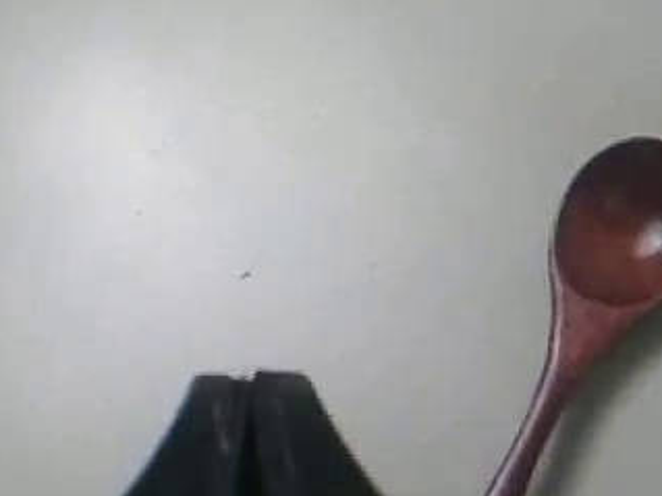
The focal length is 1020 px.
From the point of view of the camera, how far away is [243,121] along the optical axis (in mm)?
359

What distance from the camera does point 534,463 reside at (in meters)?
0.28

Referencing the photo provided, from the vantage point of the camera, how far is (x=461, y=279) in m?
0.31

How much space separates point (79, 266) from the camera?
0.35 meters

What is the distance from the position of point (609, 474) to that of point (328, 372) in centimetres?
8.3

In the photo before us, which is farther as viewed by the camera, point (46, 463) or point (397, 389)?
point (46, 463)

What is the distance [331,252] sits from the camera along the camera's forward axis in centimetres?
32.9

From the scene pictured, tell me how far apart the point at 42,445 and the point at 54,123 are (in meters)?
0.12

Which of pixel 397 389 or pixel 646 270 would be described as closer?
pixel 646 270

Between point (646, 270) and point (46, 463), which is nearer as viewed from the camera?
point (646, 270)

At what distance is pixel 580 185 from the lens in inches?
11.66

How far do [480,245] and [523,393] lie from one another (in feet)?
0.15

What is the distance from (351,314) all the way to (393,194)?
4.2 cm

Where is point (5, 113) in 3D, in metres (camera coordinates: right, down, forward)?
(-0.128, -0.053, 0.394)

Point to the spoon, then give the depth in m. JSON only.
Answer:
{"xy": [590, 324], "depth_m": 0.285}

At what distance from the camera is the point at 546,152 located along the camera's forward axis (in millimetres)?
322

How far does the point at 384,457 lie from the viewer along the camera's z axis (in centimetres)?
29.8

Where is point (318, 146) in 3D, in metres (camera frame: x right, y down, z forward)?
(-0.004, -0.035, 0.346)
